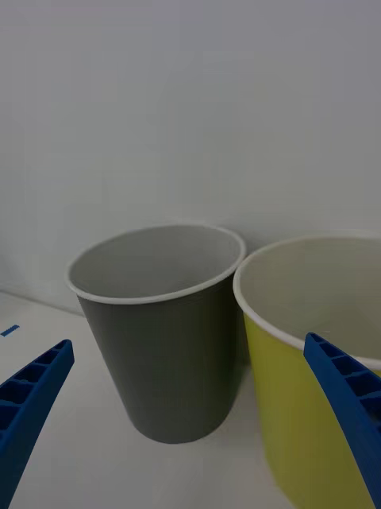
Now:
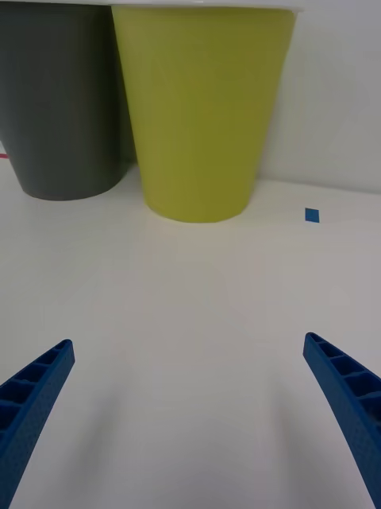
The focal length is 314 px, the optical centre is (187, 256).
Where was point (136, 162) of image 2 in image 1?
[249, 364]
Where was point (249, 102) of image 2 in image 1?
out of view
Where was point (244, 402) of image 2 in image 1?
out of view
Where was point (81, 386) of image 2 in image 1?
out of view
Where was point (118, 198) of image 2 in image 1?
[233, 444]
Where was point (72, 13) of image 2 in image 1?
[194, 301]
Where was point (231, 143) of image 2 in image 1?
out of view
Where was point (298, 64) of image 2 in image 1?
out of view
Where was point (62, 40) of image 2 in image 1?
[180, 324]
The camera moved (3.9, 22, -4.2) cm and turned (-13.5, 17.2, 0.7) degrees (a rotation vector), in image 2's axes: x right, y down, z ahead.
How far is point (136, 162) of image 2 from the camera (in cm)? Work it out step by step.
Match in image 1: (249, 364)
Lens distortion: small
With the camera's turn undone = (249, 364) rotated by (13.5, -17.2, -0.7) degrees = (154, 285)
Shift in y = 285 - 162 = 123 px
Pixels from centre = 285 - 256 = 29 px
Depth = (focal length * move down - pixels from centre * move ahead) / shift = (314 * 22 - 29 * (-4.2)) / 123 = (6908 - (-121.8)) / 123 = 7029.8 / 123 = 57.2 cm
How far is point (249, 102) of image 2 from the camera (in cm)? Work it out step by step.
Match in image 1: out of view, so can't triangulate
Depth ~ 32.2 cm
